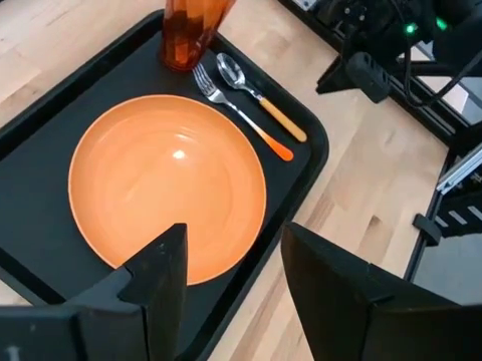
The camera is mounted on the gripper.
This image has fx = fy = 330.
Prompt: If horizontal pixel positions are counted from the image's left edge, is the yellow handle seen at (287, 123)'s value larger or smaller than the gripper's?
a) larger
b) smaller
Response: a

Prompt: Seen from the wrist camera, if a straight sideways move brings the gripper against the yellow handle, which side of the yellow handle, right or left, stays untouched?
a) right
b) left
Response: a

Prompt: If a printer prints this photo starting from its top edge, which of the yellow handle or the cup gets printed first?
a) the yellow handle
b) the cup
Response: b

